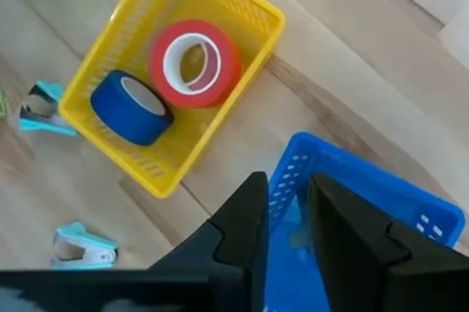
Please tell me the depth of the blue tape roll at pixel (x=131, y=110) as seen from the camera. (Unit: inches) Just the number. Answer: 10.7
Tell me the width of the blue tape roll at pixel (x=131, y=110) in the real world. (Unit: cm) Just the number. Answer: 5.6
